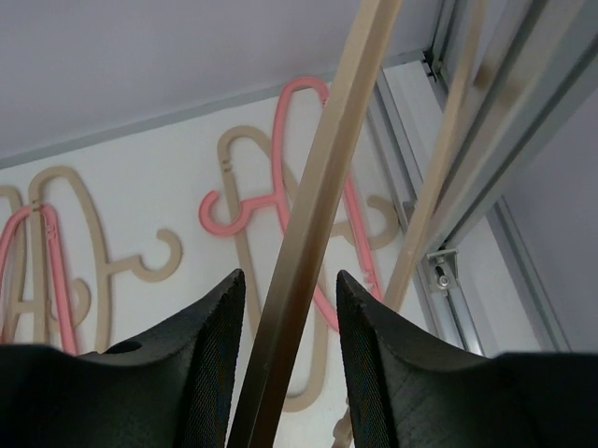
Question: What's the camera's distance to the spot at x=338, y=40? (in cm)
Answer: 56.7 cm

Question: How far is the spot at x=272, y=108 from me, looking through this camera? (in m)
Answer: 0.600 m

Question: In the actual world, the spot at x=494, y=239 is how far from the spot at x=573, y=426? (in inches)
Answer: 20.1 in

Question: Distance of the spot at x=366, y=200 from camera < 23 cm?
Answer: no

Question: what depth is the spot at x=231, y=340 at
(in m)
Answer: 0.106 m

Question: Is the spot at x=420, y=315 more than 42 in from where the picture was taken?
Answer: no

